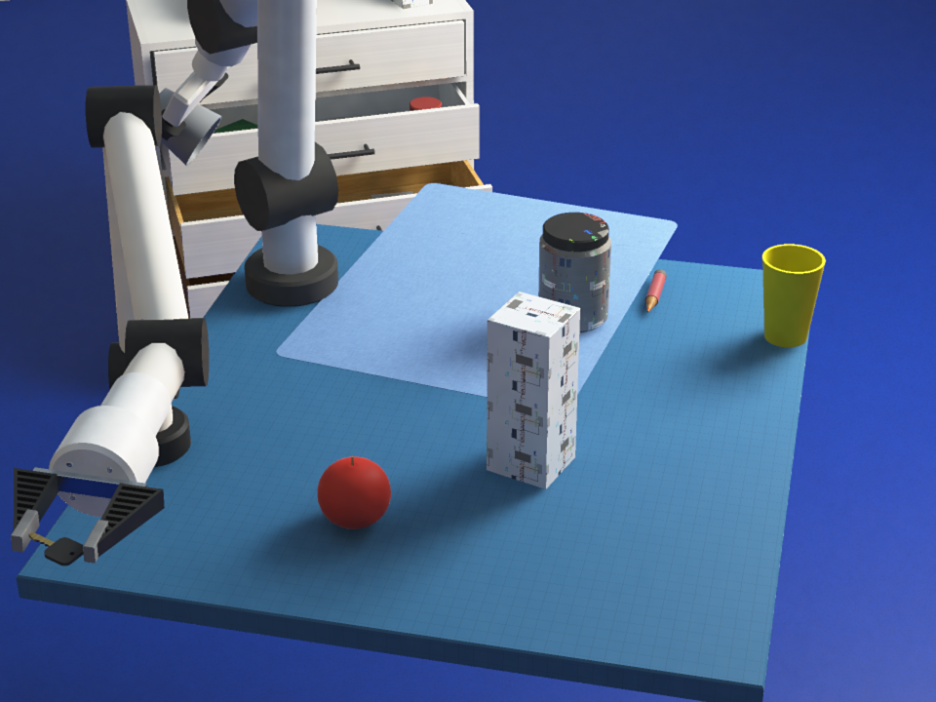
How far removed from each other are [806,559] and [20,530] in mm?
1837

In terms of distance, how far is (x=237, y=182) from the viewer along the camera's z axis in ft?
7.125

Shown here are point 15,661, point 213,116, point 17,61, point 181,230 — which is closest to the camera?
point 213,116

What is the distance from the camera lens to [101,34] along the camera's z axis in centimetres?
503.3

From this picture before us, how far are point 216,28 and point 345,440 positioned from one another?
22.46 inches

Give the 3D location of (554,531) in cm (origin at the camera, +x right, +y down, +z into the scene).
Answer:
(8.8, 18.5, 179.7)

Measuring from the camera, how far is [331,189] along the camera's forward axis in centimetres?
215.8

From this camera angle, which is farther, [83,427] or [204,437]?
[204,437]

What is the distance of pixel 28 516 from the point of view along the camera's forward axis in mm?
1372

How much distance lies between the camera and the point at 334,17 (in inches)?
130.25

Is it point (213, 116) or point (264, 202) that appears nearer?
point (264, 202)

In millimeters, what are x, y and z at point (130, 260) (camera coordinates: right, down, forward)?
(-316, -84, 1640)

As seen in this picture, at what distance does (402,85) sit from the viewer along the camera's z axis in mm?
3372

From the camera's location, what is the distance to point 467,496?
72.85 inches

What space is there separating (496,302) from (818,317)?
158.2 cm

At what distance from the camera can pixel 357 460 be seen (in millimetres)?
1788

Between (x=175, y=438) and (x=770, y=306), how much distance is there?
0.719m
